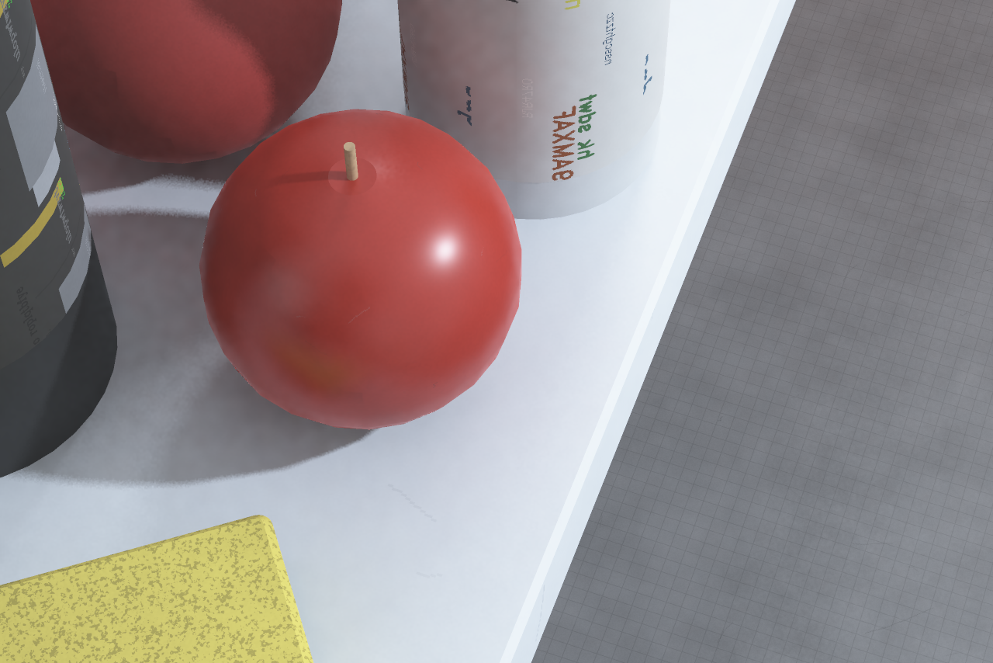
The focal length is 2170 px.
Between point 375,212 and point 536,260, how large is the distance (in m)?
0.085

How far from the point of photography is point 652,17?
1.690 feet

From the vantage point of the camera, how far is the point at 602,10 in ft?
1.630

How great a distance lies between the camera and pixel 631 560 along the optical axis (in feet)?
4.714

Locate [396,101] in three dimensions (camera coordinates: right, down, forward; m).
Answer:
(-0.027, -0.061, 0.578)

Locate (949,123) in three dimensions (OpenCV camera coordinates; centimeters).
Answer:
(34.5, -15.8, 164.9)

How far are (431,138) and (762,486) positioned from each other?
1.009m

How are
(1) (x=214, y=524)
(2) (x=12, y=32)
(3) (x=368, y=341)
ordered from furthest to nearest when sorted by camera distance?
(1) (x=214, y=524) → (3) (x=368, y=341) → (2) (x=12, y=32)

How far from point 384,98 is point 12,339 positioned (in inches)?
5.60

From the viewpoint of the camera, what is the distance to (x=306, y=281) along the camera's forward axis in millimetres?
469

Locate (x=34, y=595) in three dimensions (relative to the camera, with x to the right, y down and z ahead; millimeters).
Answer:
(-99, 57, 467)

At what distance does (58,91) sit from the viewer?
52.6 centimetres

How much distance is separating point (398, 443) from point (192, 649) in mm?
81

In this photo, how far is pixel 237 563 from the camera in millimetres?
471

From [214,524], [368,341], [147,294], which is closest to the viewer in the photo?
[368,341]

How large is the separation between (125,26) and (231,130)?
0.129 feet

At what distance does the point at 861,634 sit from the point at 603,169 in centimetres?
91.4

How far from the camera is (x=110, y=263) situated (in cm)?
54.8

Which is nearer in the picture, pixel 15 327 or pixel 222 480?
pixel 15 327

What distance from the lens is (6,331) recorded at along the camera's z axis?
0.474 metres

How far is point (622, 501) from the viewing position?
4.798 ft
